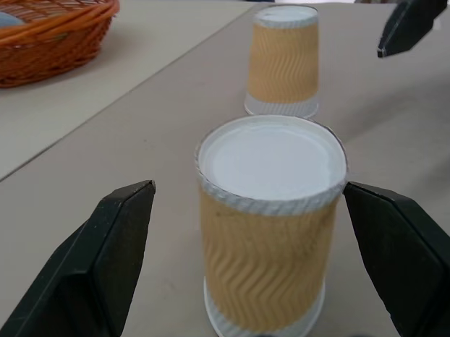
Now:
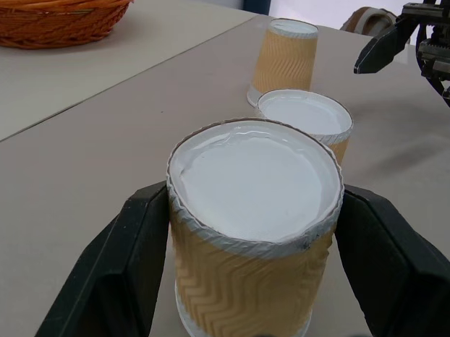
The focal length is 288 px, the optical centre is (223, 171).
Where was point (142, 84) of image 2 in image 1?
[125, 108]
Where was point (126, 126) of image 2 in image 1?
[101, 167]
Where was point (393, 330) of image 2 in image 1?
on the gripper
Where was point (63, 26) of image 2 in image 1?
[39, 57]
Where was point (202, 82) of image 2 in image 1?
[193, 94]
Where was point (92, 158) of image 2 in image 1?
[57, 216]
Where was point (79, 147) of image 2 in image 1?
[46, 202]
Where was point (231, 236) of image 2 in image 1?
moved
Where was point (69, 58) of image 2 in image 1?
[51, 90]
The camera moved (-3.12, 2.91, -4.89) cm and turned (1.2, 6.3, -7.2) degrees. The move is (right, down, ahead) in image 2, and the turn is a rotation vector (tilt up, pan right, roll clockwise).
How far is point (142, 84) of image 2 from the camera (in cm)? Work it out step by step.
Same point in image 1: (125, 108)
Lens distortion: small
With the camera's turn undone = (125, 108) rotated by (-1.2, -6.3, 7.2) degrees = (98, 97)
Shift in x = 98 - 142 = -44 px
Pixels from centre = 98 - 223 = -125 px
Depth = (focal length · move right - pixels from centre · move ahead) / shift = (288 · (-3.12) - (-125) · (-4.89)) / (-44) = (-898.56 - 611.25) / (-44) = -1509.81 / (-44) = 34.3 cm
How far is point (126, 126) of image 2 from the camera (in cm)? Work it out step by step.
Same point in image 1: (101, 167)
Lens distortion: small
With the camera's turn undone = (101, 167) rotated by (-1.2, -6.3, 7.2) degrees = (63, 155)
Shift in x = 63 - 126 = -63 px
Pixels from centre = 63 - 223 = -160 px
Depth = (focal length · move right - pixels from centre · move ahead) / shift = (288 · (-3.12) - (-160) · (-4.89)) / (-63) = (-898.56 - 782.4) / (-63) = -1680.96 / (-63) = 26.7 cm
